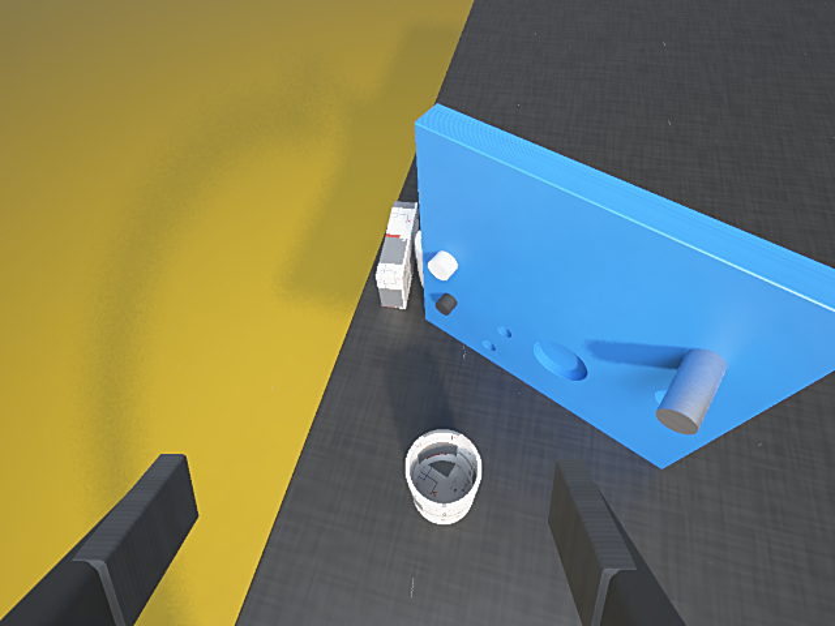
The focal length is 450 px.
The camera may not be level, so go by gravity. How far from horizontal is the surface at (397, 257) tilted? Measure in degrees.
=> 1
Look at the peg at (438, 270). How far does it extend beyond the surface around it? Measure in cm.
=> 1.1
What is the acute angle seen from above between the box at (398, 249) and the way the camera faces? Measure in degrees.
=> 13
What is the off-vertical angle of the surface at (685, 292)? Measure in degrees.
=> 0
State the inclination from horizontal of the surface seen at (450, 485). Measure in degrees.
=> 0
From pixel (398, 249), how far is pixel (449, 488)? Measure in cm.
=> 19.2
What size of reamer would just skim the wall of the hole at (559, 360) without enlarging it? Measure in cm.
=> 4.0
